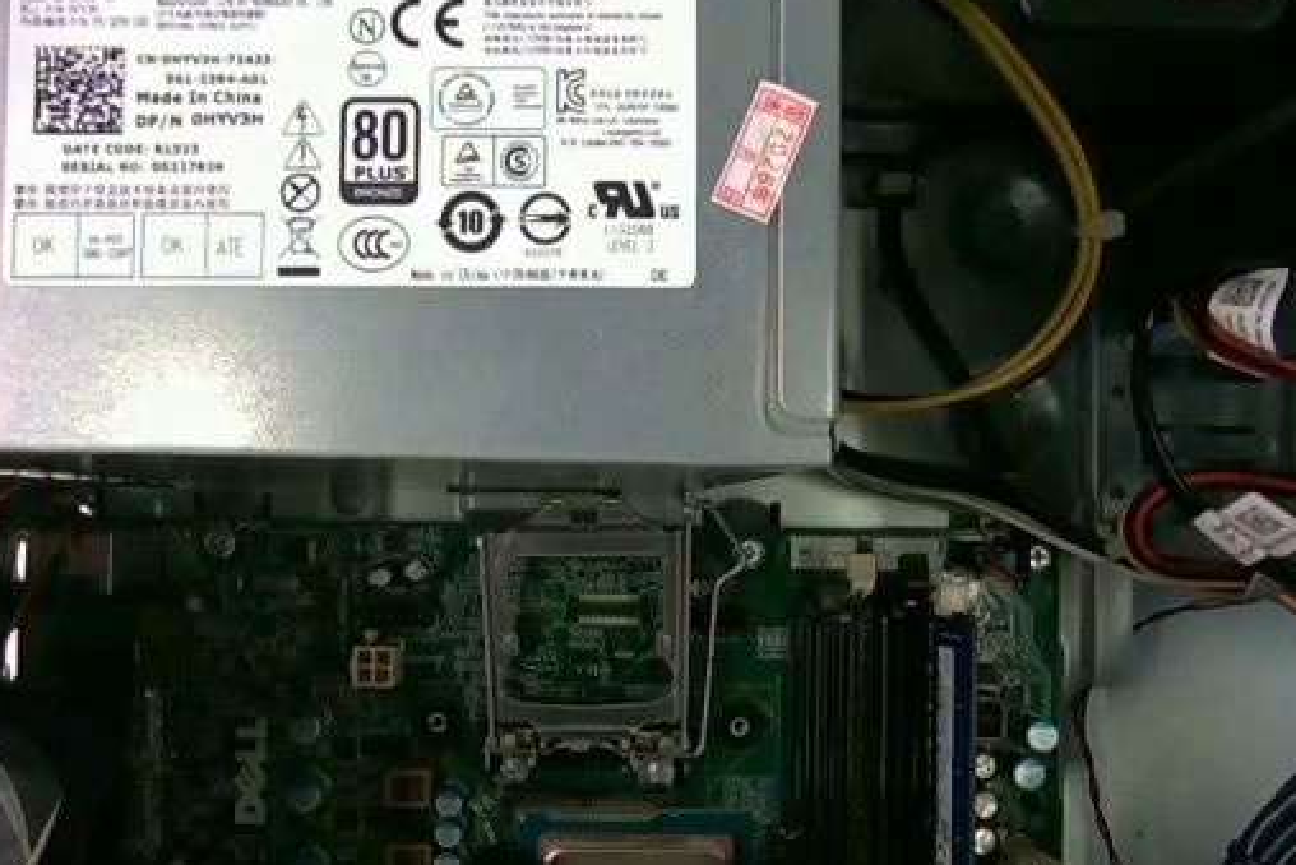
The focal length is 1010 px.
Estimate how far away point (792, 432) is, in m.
0.112
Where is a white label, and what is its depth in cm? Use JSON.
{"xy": [261, 100], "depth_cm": 11.3}
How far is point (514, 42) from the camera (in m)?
0.113
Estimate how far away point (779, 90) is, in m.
0.113
